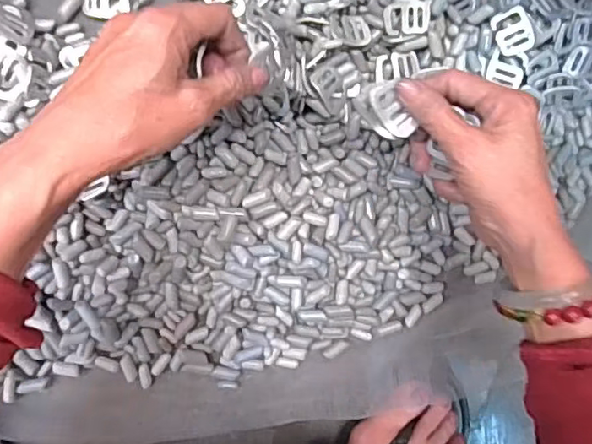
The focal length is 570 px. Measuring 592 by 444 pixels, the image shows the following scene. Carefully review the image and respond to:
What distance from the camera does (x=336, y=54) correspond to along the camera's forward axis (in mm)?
411

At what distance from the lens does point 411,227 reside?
439 millimetres

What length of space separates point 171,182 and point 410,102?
7.26 inches

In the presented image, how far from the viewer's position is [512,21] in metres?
0.39

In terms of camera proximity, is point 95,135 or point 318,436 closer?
point 95,135

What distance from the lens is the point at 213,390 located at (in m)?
0.46

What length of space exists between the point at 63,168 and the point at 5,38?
0.20m

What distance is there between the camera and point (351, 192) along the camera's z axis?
1.399ft

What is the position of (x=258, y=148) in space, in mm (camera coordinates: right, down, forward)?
(-26, -53, 410)

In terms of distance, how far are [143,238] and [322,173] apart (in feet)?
0.45

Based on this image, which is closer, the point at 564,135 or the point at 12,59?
the point at 12,59

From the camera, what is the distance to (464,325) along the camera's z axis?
1.494 feet

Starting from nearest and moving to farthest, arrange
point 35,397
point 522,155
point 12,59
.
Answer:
point 522,155 < point 12,59 < point 35,397

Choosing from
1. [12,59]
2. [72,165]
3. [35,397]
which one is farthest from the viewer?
[35,397]

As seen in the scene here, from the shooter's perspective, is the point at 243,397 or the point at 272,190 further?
the point at 243,397

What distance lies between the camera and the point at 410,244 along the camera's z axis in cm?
43.5

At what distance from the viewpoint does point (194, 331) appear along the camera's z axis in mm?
448

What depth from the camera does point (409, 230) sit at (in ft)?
1.44

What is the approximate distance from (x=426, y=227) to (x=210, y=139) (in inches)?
7.03

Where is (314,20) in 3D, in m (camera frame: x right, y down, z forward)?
(0.014, -0.149, 0.410)

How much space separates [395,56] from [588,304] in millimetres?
216

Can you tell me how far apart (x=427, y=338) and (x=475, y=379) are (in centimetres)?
6.5

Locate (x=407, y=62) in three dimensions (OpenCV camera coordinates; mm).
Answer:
(82, -118, 407)
